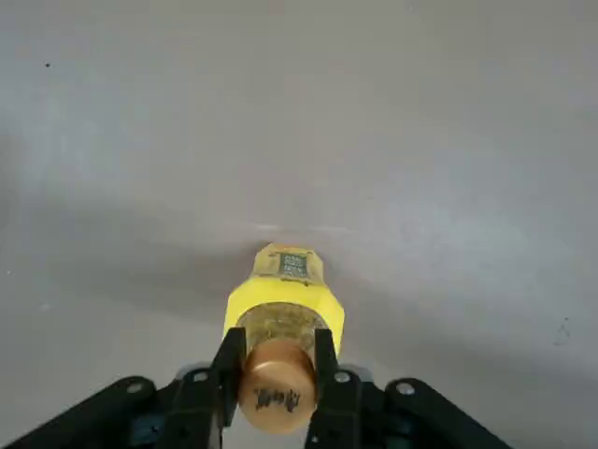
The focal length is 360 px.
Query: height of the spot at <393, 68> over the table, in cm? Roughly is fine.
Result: Measured up from the table, the spot at <393, 68> is at 0 centimetres.
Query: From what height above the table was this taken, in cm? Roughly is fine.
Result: The lens's height over the table is 35 centimetres.
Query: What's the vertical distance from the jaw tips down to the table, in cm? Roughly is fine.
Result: To bring its tips level with the table, the hand must descend 19 centimetres.
